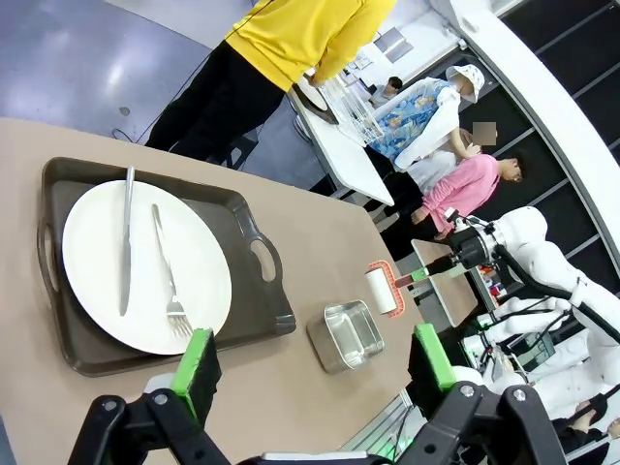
The estimated depth of the surface at (387,158) from the camera is 216 cm.
The estimated depth of the surface at (62,243) from the camera is 33 cm.
The estimated depth of the surface at (151,237) from the camera is 47 cm.
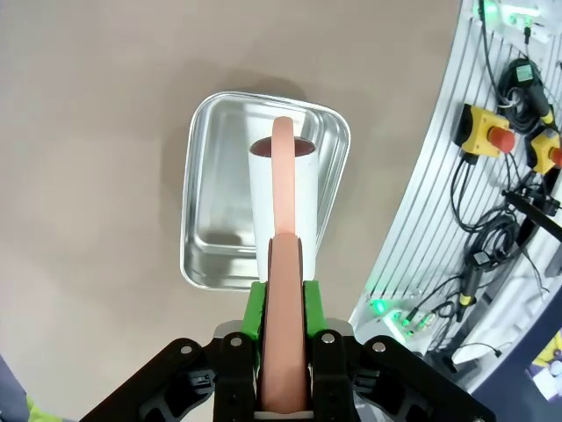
The estimated depth of the surface at (346,301) from the camera is 43 cm.
The estimated depth of the surface at (97,280) from the camera is 33 cm.
The estimated depth of the surface at (284,327) from the camera is 11 cm.
